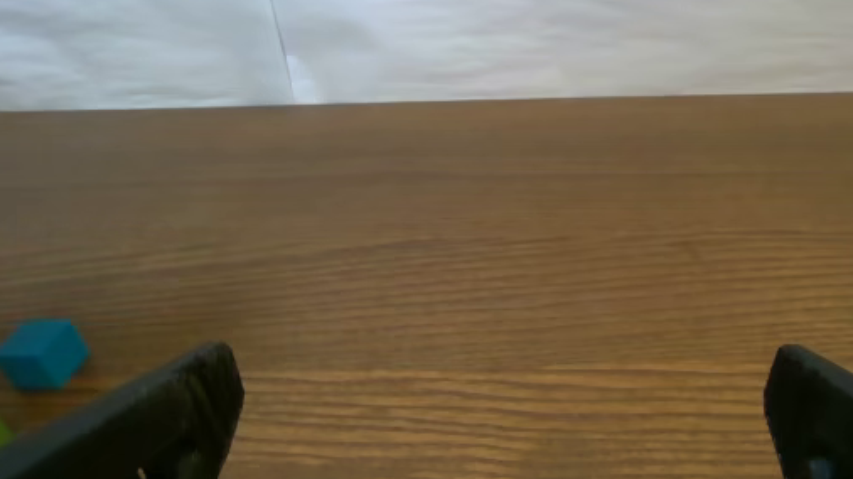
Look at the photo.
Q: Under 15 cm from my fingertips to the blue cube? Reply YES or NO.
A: NO
